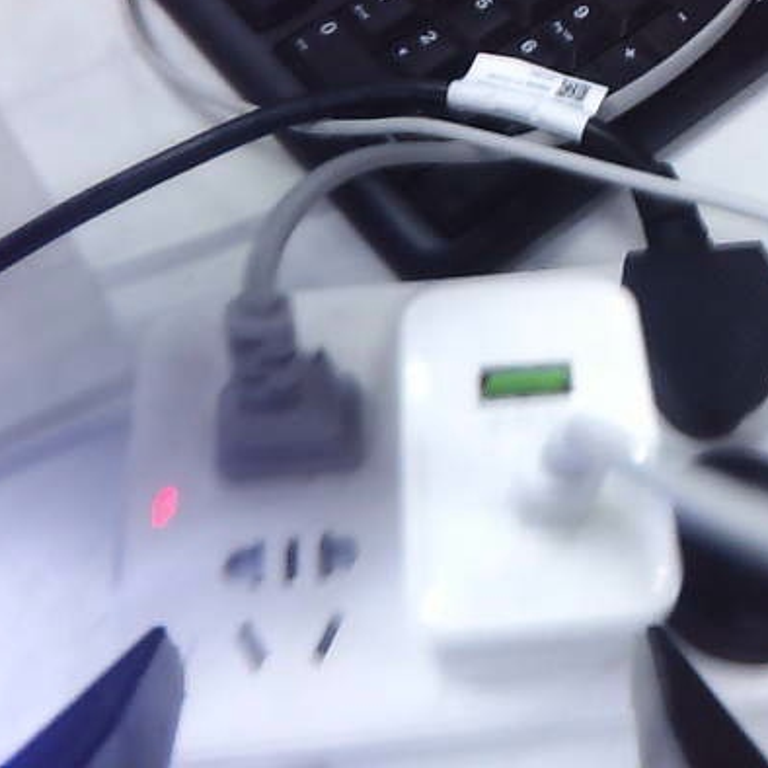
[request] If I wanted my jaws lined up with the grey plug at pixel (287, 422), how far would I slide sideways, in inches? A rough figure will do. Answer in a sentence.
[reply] The left/right displacement of the grey plug at pixel (287, 422) relative to the tool tip is 1 in left.
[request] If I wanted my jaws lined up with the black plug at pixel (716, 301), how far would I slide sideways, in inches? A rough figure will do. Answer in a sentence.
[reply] The left/right displacement of the black plug at pixel (716, 301) relative to the tool tip is 2 in right.
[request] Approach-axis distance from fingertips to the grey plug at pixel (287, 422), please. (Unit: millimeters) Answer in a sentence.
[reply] The along-axis distance from the fingertips to the grey plug at pixel (287, 422) works out to 64 mm.
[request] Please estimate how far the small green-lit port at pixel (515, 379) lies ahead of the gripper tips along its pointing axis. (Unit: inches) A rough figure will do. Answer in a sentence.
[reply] Looking down the gripper's axis, the fingertips are behind the small green-lit port at pixel (515, 379) by 1 in.
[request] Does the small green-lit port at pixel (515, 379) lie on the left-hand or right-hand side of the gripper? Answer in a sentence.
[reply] Compared with the jaws, the small green-lit port at pixel (515, 379) is off to the right.
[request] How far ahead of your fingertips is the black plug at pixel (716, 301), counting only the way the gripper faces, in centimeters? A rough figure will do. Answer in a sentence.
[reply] For the fingertips to be even with the black plug at pixel (716, 301), the arm must advance 9 cm.
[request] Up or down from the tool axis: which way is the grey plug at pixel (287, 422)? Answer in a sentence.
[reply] To aim directly at the grey plug at pixel (287, 422), the end effector must shift, in its own frame, down.
